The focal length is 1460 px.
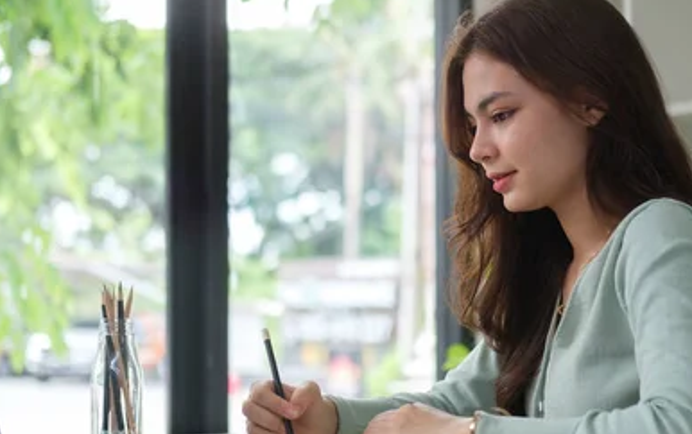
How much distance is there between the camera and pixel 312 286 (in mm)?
5058

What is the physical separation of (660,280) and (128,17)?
1.60 metres

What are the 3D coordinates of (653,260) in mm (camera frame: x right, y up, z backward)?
(339, -48, -1608)

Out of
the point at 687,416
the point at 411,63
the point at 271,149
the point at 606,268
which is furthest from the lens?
the point at 411,63

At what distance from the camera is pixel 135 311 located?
295 cm

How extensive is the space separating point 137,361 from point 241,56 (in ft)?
4.50

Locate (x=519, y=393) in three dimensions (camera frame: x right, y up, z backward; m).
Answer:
(0.24, -0.24, -2.00)

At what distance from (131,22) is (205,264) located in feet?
1.65

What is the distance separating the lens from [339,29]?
396 centimetres

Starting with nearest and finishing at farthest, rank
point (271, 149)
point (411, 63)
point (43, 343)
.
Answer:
point (43, 343)
point (271, 149)
point (411, 63)

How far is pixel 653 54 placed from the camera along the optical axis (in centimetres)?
304

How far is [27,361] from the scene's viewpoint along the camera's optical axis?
279 centimetres

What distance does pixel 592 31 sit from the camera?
1839 mm

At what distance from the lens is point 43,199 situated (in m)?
2.81

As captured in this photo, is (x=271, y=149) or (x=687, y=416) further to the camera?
(x=271, y=149)

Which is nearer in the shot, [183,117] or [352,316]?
[183,117]

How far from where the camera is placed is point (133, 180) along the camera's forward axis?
294 cm

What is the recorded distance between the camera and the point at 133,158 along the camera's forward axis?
115 inches

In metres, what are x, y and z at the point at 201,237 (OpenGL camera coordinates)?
(-0.29, -0.04, -2.92)

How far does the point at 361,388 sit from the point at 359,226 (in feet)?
2.12

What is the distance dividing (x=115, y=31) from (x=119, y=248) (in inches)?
17.1

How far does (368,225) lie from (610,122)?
3421mm

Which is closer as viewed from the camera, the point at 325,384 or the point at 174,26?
the point at 174,26
